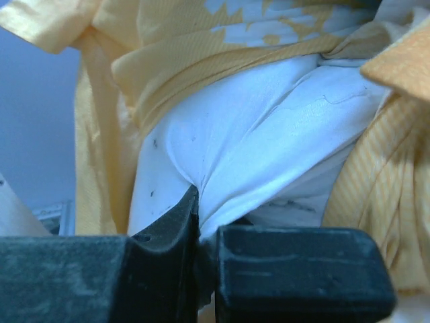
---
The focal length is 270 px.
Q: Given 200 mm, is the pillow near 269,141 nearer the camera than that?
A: yes
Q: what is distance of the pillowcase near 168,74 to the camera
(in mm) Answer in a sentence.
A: In camera coordinates, the pillowcase near 168,74 has a depth of 177 mm.
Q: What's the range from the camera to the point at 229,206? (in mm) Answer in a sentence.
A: The camera's distance to the point at 229,206 comes out to 103 mm.
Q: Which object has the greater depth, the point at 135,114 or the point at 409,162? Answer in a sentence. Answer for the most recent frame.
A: Between the point at 135,114 and the point at 409,162, the one lying at greater depth is the point at 135,114.
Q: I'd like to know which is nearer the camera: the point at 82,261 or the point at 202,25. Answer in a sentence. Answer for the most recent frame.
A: Depth-wise, of the point at 82,261 and the point at 202,25, the nearer is the point at 82,261.
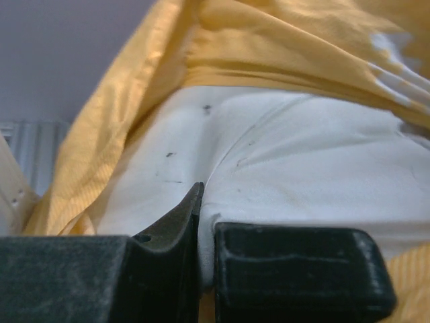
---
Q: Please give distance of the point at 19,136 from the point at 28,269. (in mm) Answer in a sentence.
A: distance from the point at 19,136 to the point at 28,269 is roughly 605 mm
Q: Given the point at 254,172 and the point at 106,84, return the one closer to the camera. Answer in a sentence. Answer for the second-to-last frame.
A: Between the point at 254,172 and the point at 106,84, the one more in the foreground is the point at 254,172.
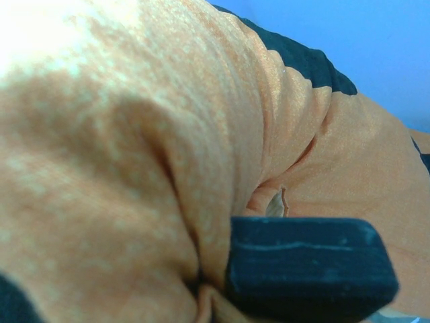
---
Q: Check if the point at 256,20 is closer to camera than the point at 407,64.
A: no
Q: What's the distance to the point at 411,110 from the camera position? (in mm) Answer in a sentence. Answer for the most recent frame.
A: The camera is separated from the point at 411,110 by 517 mm.
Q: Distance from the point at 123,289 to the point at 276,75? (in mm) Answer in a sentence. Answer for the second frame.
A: The straight-line distance between the point at 276,75 and the point at 123,289 is 177 mm.
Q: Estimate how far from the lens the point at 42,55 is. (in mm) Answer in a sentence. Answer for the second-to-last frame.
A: The photo places the point at 42,55 at a depth of 442 mm.
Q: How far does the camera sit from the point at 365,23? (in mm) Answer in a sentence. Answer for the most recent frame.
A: The z-distance from the camera to the point at 365,23 is 446 mm.
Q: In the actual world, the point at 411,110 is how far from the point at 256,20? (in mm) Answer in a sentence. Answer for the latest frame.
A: A straight line from the point at 411,110 to the point at 256,20 would be 403 mm long.
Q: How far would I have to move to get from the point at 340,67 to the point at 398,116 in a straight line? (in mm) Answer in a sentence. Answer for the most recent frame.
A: Measured point to point, the point at 340,67 and the point at 398,116 are 158 mm apart.
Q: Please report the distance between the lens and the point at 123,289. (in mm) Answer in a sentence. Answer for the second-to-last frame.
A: Looking through the camera, the point at 123,289 is about 33 mm away.
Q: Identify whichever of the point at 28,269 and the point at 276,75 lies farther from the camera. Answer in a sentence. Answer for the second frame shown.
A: Between the point at 28,269 and the point at 276,75, the object deeper in the scene is the point at 276,75.
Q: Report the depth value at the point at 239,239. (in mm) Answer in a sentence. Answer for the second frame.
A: The photo places the point at 239,239 at a depth of 38 mm.
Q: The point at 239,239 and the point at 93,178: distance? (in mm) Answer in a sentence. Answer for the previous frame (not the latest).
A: The straight-line distance between the point at 239,239 and the point at 93,178 is 154 mm.
